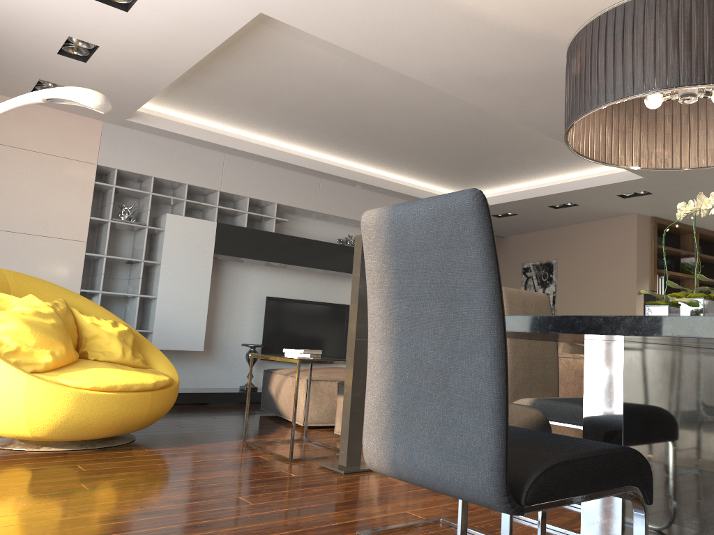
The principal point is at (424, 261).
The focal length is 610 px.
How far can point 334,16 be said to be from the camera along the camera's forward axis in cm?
349

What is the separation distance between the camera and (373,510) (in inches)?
98.5

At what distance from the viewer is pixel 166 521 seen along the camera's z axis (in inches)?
86.6

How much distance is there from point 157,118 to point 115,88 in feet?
2.92

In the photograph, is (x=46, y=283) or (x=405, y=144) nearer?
(x=46, y=283)

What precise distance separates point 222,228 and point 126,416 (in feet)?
9.88

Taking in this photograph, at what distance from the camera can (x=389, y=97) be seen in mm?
5060

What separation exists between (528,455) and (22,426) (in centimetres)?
295

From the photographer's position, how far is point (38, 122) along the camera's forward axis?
5.16m

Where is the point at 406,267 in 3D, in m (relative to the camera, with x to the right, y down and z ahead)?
(-0.04, 0.01, 1.23)

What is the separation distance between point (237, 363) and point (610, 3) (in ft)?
16.8

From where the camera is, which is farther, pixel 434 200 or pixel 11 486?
pixel 11 486

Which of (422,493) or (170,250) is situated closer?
(422,493)

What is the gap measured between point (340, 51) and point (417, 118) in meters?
1.33

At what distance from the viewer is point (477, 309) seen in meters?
1.10

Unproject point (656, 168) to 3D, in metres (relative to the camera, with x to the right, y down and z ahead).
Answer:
(0.91, -0.37, 2.41)

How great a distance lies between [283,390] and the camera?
16.2 ft

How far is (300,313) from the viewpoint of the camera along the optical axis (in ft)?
22.9

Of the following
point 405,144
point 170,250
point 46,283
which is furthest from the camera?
point 405,144

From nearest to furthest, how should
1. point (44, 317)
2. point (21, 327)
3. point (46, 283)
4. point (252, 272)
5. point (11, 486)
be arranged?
point (11, 486), point (21, 327), point (44, 317), point (46, 283), point (252, 272)

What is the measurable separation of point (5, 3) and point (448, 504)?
12.2 feet

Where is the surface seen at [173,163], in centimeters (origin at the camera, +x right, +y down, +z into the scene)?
(-241, -94, 589)

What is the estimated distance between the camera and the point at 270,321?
22.1 ft
